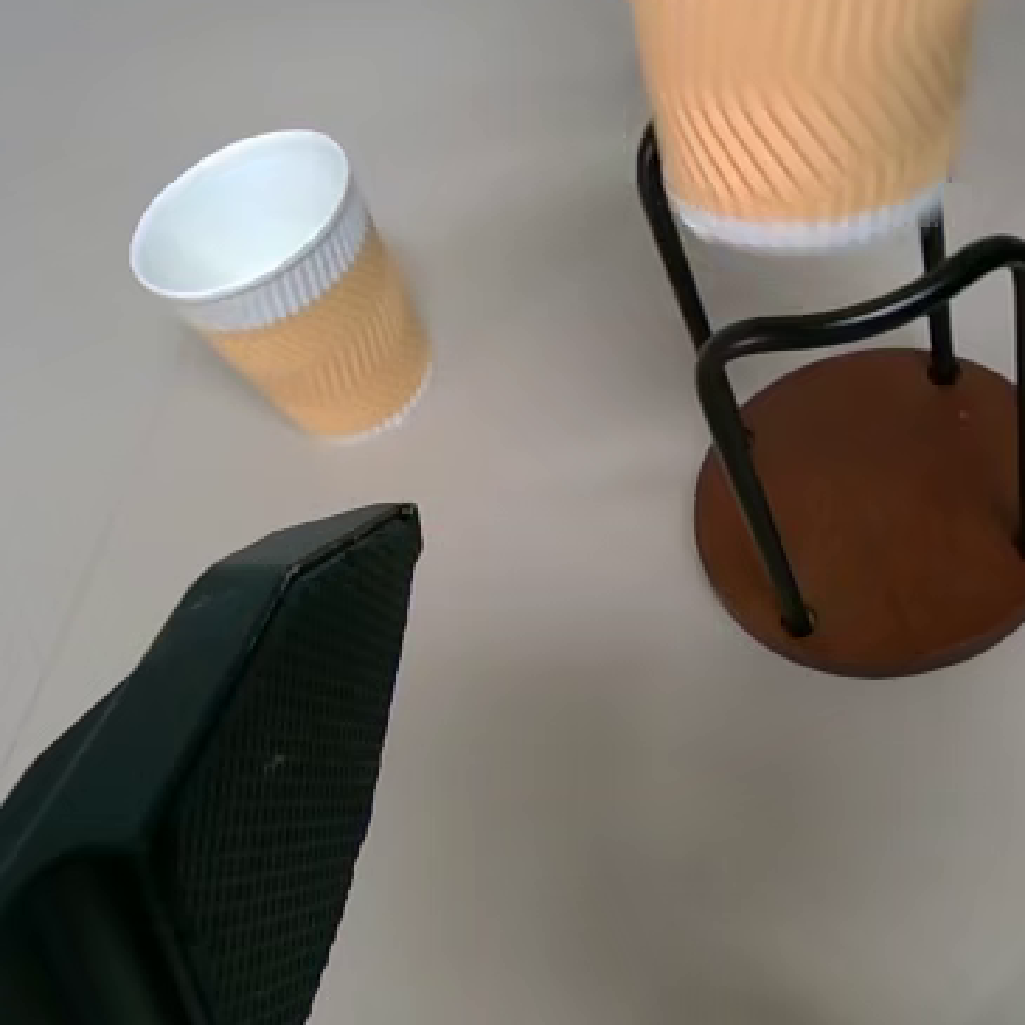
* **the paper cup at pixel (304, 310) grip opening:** 64mm
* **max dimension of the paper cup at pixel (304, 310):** 101mm
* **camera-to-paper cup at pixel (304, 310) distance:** 328mm
